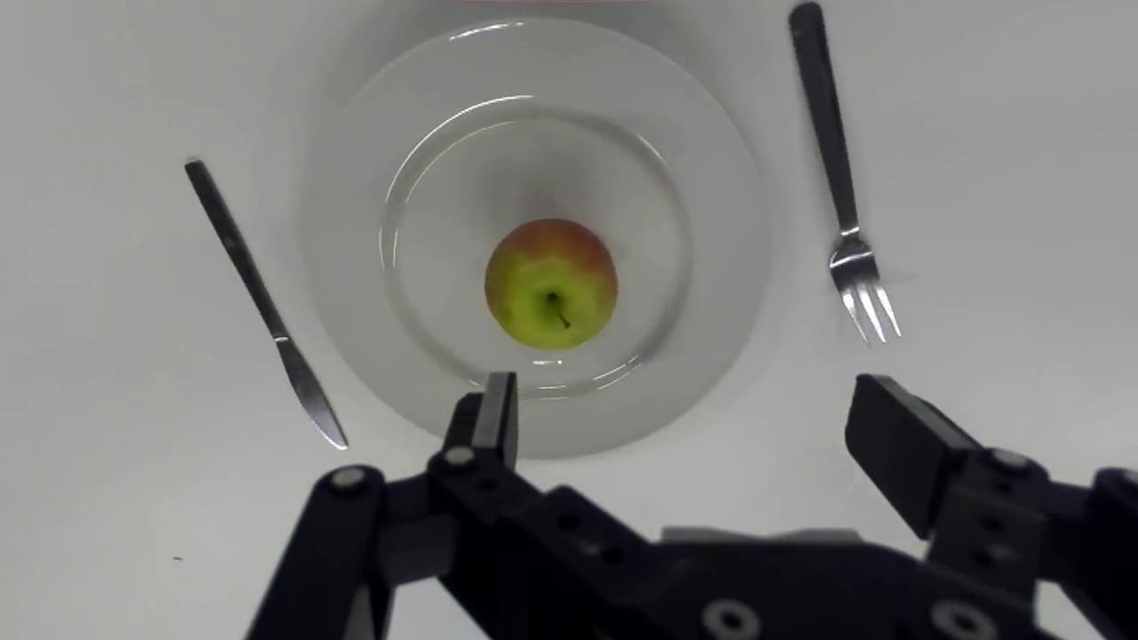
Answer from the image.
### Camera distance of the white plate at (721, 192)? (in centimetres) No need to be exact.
32 centimetres

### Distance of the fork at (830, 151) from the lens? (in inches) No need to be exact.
13 inches

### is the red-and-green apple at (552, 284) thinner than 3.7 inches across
yep

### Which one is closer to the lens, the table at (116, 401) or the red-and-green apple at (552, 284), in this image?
the red-and-green apple

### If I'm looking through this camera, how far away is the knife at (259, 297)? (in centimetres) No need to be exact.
37 centimetres

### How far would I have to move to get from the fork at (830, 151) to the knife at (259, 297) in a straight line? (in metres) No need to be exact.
0.34 metres

